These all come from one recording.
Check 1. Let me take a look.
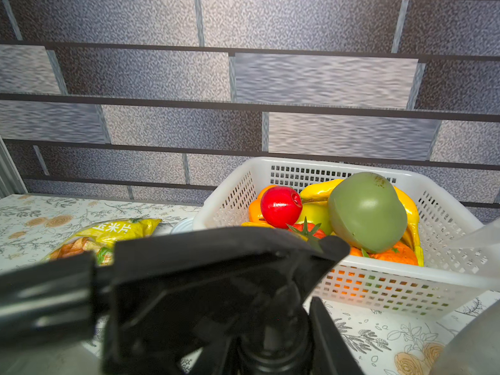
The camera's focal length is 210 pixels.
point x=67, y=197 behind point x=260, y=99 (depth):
5.8 inches
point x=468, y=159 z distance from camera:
16.1 inches
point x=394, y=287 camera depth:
8.5 inches
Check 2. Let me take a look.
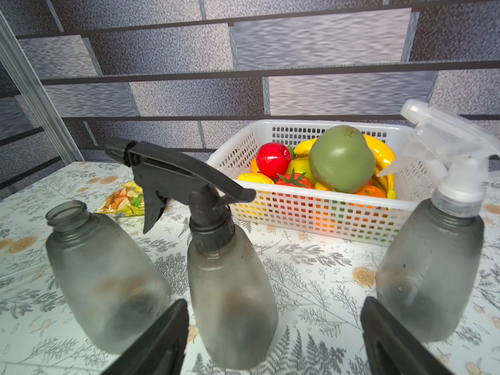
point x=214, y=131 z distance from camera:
23.2 inches
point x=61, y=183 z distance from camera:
23.8 inches
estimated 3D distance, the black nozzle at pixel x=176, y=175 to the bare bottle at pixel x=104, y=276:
5.4 inches
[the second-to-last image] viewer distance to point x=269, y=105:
17.3 inches
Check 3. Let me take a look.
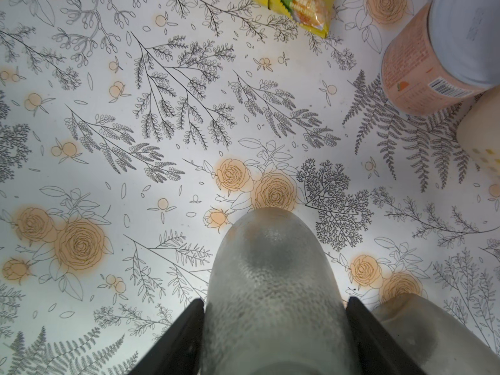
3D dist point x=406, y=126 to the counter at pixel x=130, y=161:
9.9 inches
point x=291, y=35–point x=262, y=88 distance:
2.0 inches
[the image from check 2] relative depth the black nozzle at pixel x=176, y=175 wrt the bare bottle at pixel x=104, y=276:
-2.8 inches
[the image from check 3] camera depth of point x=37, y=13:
8.0 inches
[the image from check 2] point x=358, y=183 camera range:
11.7 inches
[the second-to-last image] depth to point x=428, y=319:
7.3 inches
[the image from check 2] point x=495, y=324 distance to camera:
8.0 inches
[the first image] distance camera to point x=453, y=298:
7.8 inches
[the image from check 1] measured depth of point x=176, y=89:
18.0 inches
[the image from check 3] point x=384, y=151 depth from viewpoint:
7.3 inches
